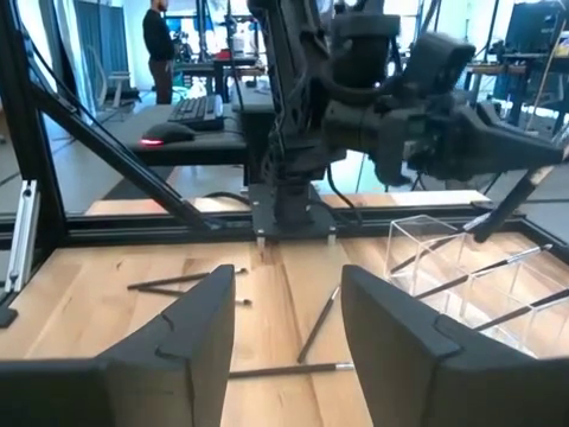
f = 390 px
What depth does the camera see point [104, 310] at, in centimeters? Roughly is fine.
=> That's 43 cm.
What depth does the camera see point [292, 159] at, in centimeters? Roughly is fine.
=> That's 52 cm.
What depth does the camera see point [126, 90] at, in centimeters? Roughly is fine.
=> That's 443 cm.
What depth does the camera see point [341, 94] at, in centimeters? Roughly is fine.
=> That's 38 cm.
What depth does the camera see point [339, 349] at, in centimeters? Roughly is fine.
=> That's 39 cm.
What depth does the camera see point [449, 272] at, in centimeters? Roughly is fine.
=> That's 50 cm.
